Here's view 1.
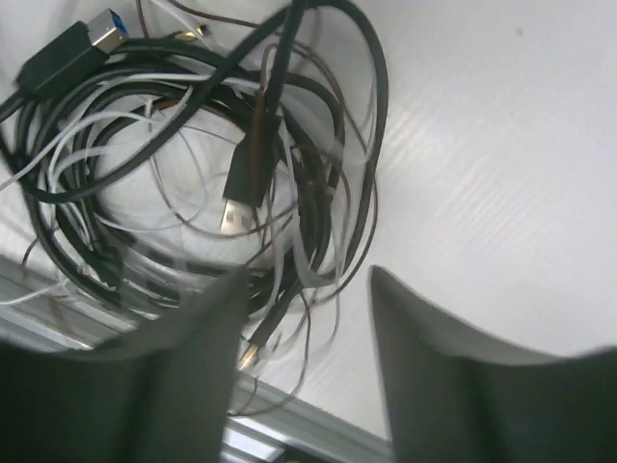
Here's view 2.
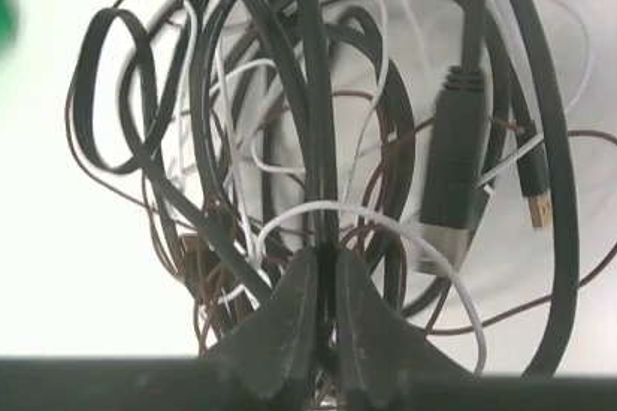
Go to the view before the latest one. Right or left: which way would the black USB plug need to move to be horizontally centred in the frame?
right
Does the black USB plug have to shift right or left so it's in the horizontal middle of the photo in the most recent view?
left
